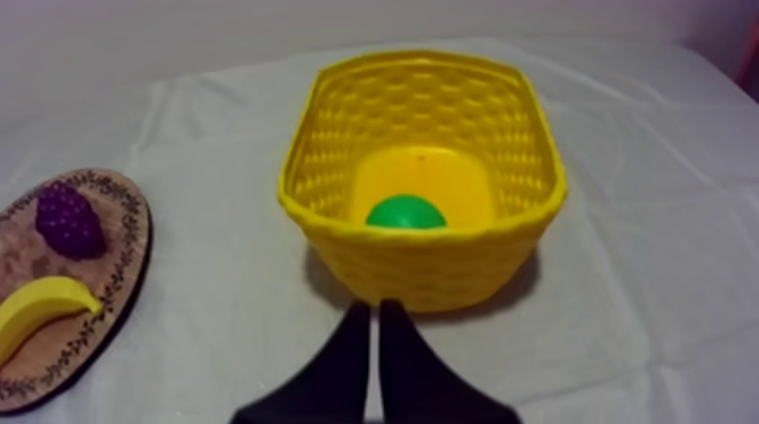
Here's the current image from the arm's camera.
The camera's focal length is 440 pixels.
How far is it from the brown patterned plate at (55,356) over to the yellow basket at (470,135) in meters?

0.431

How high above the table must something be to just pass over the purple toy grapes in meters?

0.050

